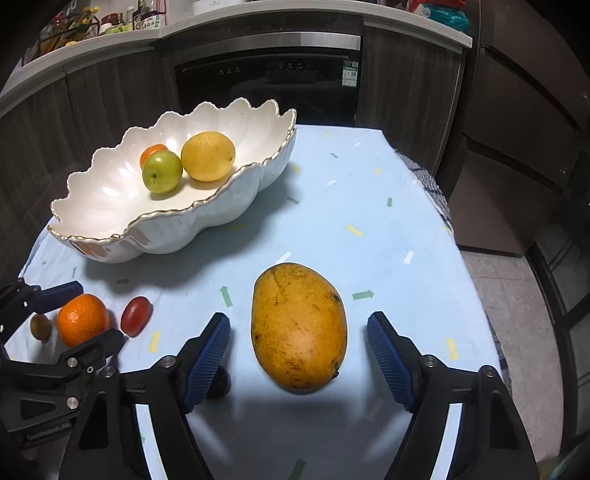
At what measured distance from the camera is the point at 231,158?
209 millimetres

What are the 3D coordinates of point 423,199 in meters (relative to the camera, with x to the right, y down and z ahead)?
(0.128, -0.055, 0.203)

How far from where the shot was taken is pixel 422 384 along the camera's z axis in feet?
0.200

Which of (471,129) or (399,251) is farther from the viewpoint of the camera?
(471,129)

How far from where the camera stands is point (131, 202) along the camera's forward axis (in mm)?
211

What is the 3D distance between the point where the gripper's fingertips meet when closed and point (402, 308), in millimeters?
67

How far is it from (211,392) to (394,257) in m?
0.152

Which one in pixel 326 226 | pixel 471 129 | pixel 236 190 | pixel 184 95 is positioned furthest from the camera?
pixel 184 95

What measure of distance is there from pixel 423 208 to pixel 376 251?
82mm

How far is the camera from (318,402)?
0.330 feet

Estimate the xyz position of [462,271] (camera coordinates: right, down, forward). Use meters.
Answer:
(0.129, 0.014, 0.145)

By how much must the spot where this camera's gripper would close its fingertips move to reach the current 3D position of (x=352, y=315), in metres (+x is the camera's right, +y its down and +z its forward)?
(0.032, 0.001, 0.005)

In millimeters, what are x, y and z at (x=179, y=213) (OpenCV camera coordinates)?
(-66, -22, 112)

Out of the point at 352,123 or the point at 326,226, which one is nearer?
the point at 326,226

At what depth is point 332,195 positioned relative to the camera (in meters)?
0.215

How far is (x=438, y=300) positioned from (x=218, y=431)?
0.160 meters

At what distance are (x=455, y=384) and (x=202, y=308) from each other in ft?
0.477

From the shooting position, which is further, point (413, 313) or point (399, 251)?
point (399, 251)

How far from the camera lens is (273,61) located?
484 millimetres

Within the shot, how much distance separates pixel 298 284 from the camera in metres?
0.113

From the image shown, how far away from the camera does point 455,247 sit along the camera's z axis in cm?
16.2

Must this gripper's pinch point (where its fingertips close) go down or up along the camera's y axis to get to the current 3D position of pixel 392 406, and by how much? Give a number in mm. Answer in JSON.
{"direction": "down", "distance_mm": 46}

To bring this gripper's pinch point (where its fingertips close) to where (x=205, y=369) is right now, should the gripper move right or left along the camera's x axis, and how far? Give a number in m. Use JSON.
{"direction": "left", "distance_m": 0.039}

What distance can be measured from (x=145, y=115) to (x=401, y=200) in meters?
0.737

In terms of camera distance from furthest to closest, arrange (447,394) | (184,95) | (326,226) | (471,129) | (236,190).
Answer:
(184,95) → (471,129) → (326,226) → (236,190) → (447,394)

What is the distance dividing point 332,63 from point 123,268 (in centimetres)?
68.7

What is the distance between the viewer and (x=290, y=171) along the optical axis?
0.812ft
